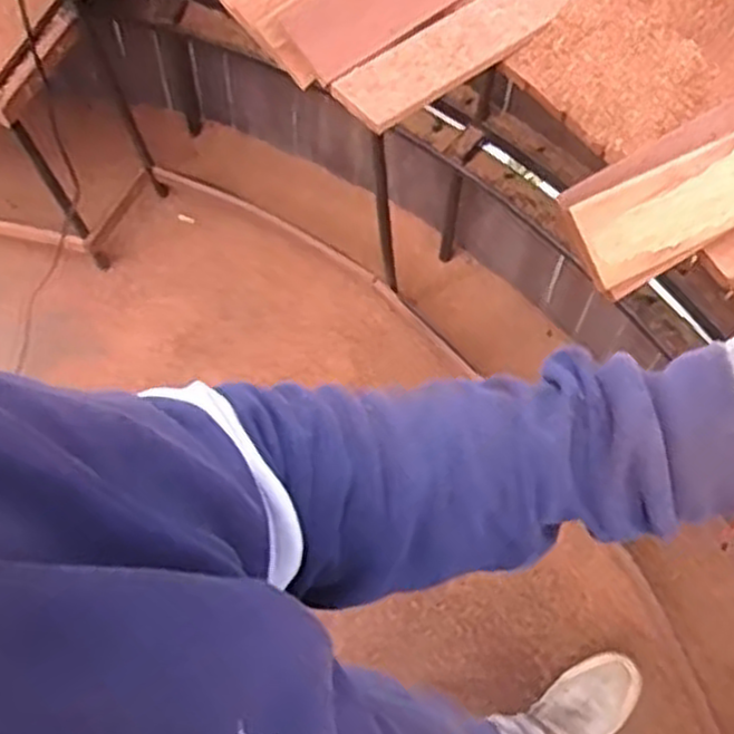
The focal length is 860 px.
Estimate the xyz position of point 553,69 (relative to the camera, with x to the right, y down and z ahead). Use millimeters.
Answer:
(160, -253, 723)

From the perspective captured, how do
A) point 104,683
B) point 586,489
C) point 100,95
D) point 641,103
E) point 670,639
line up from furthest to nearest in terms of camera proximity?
point 100,95, point 670,639, point 641,103, point 586,489, point 104,683

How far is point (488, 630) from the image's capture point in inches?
52.89

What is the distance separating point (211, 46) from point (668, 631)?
4.174ft

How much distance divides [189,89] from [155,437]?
5.053 feet

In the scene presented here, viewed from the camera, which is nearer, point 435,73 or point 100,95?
point 435,73

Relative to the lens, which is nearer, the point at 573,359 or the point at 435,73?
the point at 573,359

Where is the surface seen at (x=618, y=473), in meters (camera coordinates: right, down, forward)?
(0.112, 0.047, 0.371)

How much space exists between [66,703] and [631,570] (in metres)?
1.23

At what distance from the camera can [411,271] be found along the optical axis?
165.6cm

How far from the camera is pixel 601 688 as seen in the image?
4.025 ft

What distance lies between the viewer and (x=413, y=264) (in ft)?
5.43

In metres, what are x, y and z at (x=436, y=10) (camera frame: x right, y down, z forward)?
(0.063, -0.314, 0.760)

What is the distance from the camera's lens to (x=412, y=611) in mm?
1376

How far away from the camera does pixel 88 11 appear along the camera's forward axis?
1572 millimetres

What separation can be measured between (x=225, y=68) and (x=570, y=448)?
148.6cm

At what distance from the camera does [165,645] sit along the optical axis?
214 millimetres

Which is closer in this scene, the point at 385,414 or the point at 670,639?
the point at 385,414

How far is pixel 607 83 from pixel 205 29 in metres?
1.06

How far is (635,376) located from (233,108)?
1.55m

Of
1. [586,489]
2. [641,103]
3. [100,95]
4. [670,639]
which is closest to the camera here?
[586,489]

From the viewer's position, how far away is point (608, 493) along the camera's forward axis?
377 mm

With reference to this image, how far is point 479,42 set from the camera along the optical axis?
2.417ft
